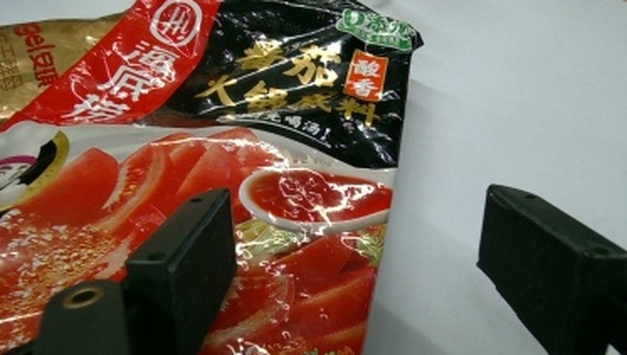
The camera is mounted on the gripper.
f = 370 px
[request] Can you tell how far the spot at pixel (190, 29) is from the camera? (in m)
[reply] The estimated depth of the spot at pixel (190, 29) from the camera is 0.178 meters.
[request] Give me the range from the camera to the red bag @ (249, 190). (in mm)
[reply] The range from the camera to the red bag @ (249, 190) is 105 millimeters.
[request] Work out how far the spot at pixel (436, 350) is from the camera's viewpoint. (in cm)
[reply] The spot at pixel (436, 350) sits 12.1 centimeters from the camera.
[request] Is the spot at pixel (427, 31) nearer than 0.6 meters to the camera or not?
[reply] yes
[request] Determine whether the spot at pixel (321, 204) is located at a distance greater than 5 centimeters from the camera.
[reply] yes
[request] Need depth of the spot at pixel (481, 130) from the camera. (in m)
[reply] The spot at pixel (481, 130) is at a depth of 0.193 meters.
